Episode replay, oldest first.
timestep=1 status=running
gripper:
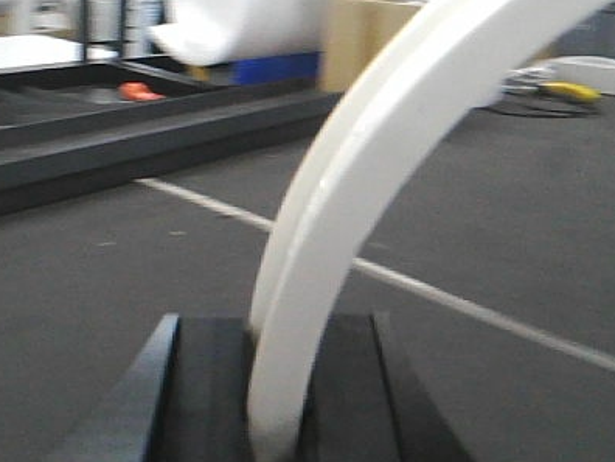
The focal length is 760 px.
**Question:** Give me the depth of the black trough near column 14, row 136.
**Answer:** 1136mm, roughly.

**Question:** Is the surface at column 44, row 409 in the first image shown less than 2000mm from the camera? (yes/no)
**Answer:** Yes

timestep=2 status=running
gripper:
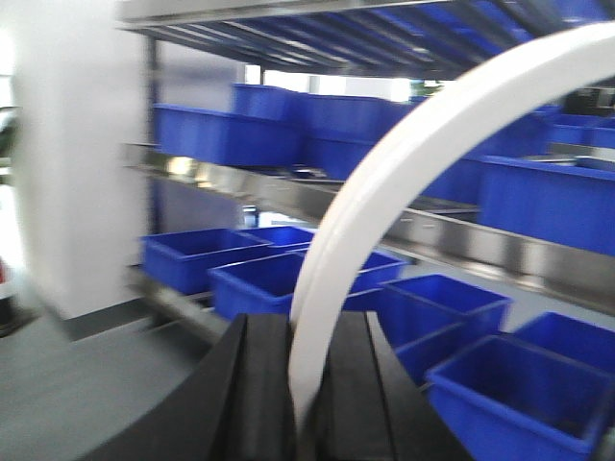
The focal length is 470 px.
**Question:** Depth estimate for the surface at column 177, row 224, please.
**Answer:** Its depth is about 2460mm.

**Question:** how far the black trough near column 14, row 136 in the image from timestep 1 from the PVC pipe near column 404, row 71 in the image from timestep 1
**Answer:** 1144mm or so.

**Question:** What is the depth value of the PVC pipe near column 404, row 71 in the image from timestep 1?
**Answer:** About 93mm.

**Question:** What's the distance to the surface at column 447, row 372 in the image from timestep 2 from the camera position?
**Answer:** That's 1256mm.

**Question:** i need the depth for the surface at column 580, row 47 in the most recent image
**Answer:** 78mm.

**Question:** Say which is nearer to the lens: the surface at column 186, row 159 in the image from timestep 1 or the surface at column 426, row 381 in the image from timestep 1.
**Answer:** The surface at column 426, row 381 in the image from timestep 1, it seems.

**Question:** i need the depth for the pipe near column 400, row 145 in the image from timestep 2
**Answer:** The camera is 87mm from the pipe near column 400, row 145 in the image from timestep 2.

